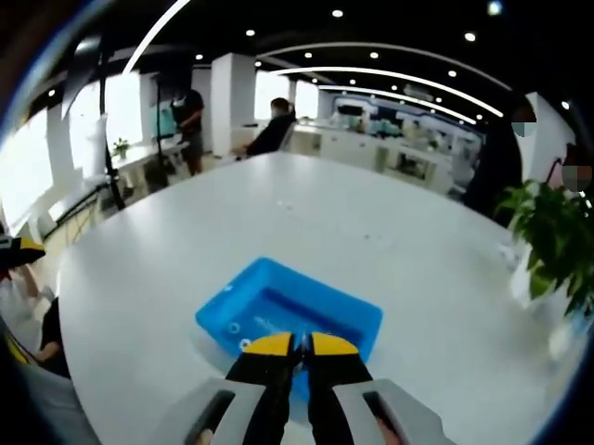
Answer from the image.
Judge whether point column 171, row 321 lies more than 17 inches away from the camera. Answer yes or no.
No.
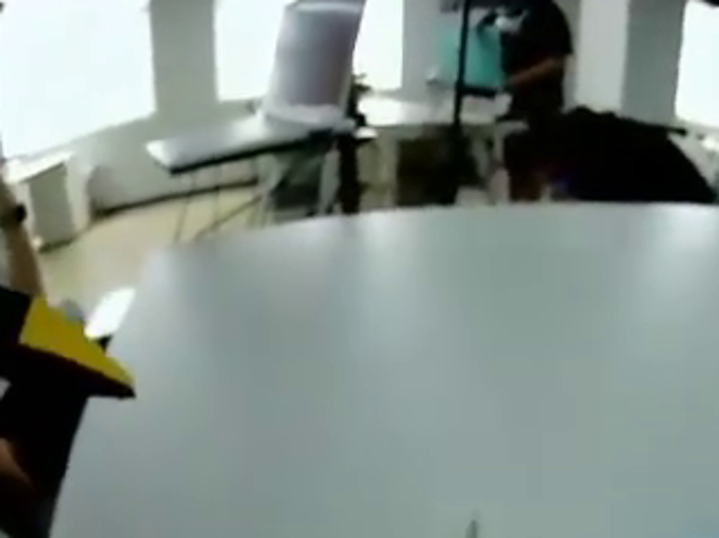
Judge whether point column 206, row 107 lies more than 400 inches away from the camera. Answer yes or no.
No.
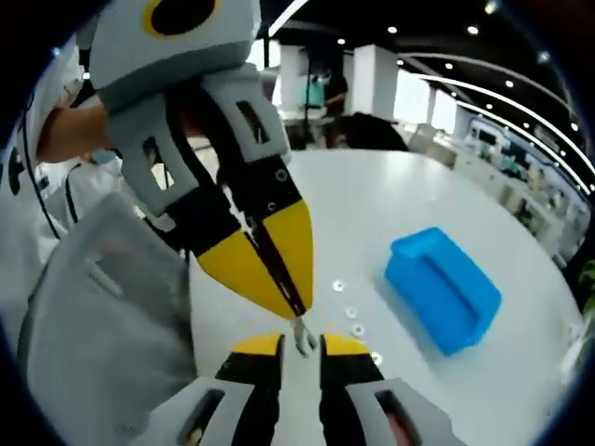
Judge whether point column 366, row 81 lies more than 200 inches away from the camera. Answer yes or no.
No.
